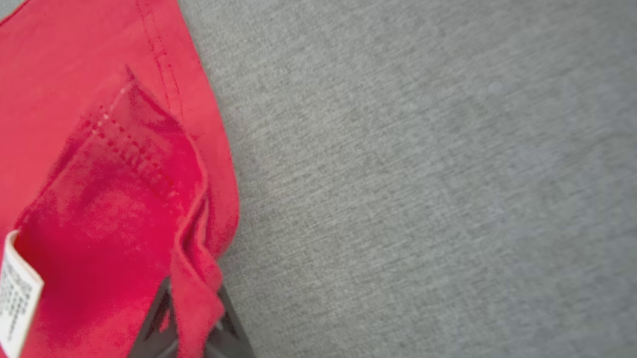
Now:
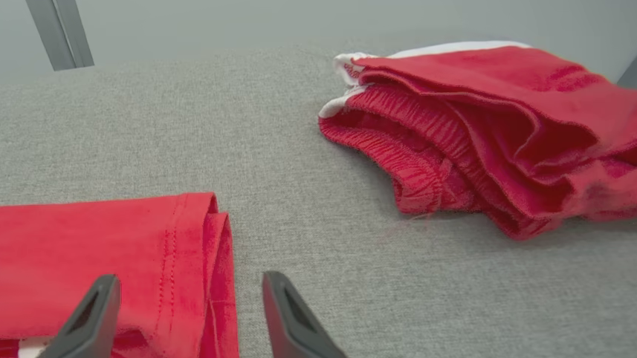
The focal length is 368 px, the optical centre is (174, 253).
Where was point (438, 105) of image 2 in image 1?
out of view
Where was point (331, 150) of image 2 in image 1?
out of view
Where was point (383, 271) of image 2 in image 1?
[417, 9]
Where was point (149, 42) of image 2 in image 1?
out of view
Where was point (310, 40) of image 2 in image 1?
out of view
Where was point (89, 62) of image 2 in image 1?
out of view
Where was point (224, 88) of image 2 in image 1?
out of view
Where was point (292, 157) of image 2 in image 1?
out of view
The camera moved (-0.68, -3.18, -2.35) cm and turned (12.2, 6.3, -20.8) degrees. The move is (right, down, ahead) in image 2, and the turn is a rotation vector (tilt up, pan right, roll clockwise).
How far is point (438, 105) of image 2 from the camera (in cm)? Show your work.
In image 1: out of view, so can't triangulate
Depth ≈ 16.6 cm
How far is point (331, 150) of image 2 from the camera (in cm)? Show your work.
In image 1: out of view, so can't triangulate
Depth ≈ 22.1 cm
